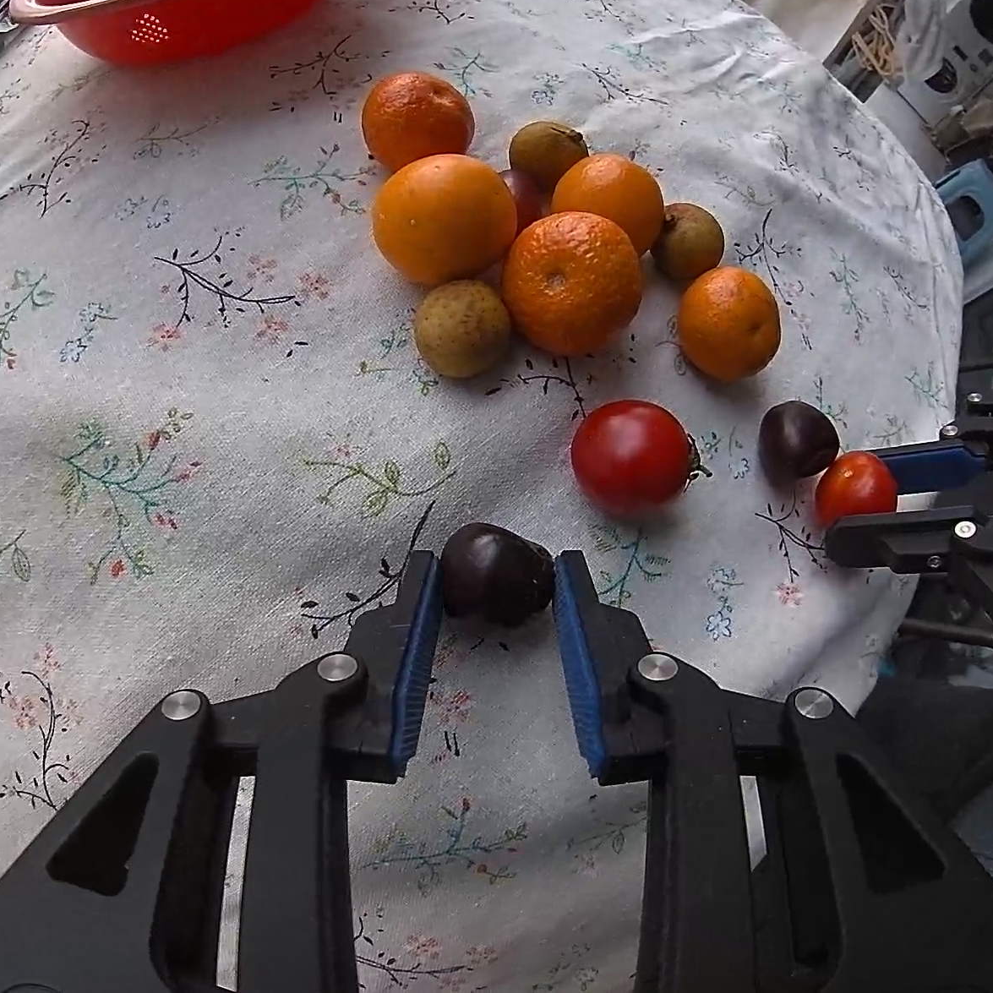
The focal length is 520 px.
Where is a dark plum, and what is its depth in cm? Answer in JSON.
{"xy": [497, 586], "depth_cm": 11.3}
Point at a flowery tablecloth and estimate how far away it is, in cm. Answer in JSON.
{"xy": [90, 368], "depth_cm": 11.7}
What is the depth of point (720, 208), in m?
0.195
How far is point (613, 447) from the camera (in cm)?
12.9
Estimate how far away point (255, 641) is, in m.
0.112
